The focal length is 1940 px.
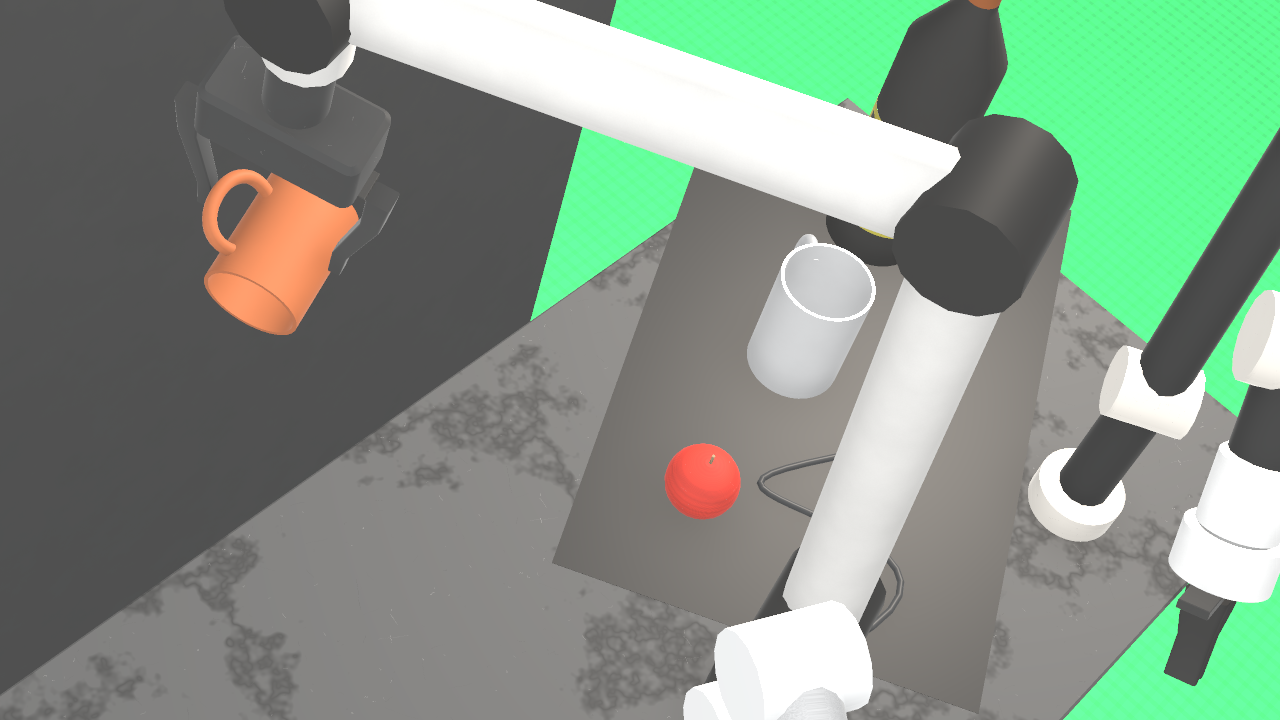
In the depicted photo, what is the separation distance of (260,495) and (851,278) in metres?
0.902

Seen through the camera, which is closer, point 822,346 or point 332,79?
point 332,79

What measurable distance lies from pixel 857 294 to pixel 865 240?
124mm

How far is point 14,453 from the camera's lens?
1756 millimetres

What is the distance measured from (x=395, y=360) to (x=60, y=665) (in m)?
0.925

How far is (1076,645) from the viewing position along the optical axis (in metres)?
1.562

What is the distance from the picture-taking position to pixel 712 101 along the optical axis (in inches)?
39.99

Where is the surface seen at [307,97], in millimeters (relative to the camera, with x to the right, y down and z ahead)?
(-197, -155, 1151)

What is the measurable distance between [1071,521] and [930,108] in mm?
358

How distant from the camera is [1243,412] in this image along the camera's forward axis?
1168 mm

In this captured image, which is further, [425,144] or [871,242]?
[425,144]

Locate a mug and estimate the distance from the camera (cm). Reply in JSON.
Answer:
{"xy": [272, 251], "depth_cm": 133.1}

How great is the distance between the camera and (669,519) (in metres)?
1.552

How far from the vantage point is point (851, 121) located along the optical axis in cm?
101.3

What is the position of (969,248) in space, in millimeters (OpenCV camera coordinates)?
(167, -57, 988)

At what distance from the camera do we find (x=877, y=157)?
39.50 inches

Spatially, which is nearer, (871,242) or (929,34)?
(929,34)

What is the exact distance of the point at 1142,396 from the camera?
4.852 feet
